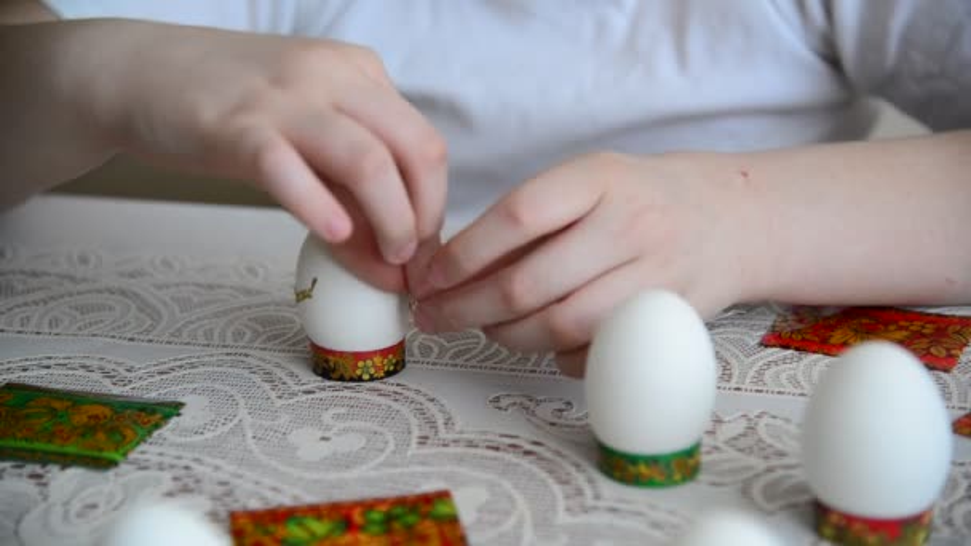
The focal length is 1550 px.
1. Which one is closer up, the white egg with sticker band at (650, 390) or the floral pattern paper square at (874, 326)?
the white egg with sticker band
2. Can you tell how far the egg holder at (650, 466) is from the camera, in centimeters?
50.1 cm
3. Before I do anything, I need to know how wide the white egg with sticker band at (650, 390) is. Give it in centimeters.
4.2 cm
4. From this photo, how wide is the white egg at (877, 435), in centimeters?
4.4 cm
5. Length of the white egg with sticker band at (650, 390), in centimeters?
6.3 cm
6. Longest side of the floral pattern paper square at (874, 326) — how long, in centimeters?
7.9 cm
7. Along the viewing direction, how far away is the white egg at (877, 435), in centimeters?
45.9 cm
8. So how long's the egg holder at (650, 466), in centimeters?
3.3 cm
